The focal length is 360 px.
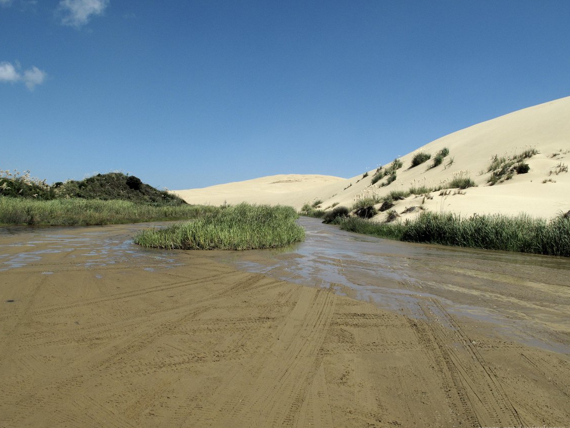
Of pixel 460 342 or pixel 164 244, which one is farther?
pixel 164 244

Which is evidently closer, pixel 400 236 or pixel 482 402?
pixel 482 402

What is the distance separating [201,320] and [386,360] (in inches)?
83.6

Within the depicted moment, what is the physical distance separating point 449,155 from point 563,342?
2814 centimetres

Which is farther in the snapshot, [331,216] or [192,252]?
[331,216]

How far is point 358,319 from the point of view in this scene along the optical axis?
4348 mm

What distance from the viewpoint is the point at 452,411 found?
2.47 metres

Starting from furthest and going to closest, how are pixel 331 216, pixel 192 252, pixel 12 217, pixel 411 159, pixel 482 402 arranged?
pixel 411 159 > pixel 331 216 > pixel 12 217 > pixel 192 252 > pixel 482 402

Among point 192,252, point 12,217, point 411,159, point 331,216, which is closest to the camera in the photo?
point 192,252

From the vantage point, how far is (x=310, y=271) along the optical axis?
24.0 feet

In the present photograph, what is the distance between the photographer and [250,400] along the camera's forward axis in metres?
2.60

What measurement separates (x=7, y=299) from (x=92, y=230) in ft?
40.0

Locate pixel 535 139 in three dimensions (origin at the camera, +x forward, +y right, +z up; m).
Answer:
(24.36, 16.85, 4.99)

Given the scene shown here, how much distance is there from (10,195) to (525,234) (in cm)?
2593

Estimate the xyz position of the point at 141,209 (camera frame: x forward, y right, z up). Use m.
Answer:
(24.34, -9.56, 0.29)

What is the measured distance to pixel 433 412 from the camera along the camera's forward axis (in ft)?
8.07

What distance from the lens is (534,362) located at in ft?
10.5

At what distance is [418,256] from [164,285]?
6.67 meters

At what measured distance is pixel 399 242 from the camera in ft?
43.2

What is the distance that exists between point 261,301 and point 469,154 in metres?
26.8

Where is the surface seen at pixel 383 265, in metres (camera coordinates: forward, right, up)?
(8.16, 2.22, -1.16)

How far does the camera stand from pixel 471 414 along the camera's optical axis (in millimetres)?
2432

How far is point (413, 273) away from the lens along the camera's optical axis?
23.8 feet
